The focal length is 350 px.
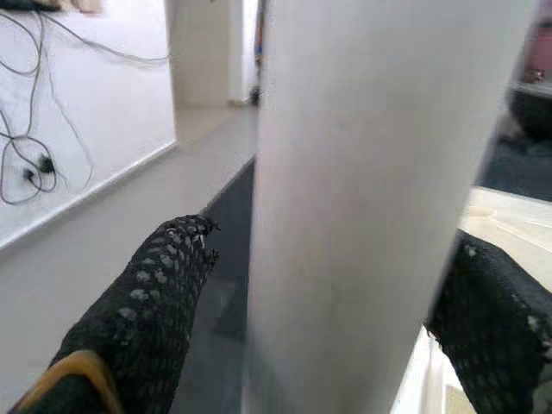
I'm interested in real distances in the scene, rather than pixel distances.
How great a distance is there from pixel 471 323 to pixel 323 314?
30mm

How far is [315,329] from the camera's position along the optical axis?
0.216 feet

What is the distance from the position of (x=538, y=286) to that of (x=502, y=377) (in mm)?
18

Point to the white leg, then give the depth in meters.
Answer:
(363,207), 0.055 meters

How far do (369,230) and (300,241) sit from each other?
12mm

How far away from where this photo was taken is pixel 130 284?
0.06 m

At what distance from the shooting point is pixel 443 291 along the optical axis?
7.6cm

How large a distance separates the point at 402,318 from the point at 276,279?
0.082 feet

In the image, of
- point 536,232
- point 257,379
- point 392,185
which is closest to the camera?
point 392,185

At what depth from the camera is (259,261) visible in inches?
2.81

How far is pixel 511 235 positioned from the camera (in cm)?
29.5

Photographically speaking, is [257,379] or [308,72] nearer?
[308,72]

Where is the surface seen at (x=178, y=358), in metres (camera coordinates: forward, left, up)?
(0.067, 0.019, -0.030)

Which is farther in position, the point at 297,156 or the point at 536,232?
the point at 536,232

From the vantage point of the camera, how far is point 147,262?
7.0 cm

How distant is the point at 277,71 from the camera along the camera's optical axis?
59 millimetres

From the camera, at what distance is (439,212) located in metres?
0.06

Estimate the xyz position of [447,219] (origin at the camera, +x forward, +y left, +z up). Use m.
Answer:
(0.062, -0.030, -0.003)
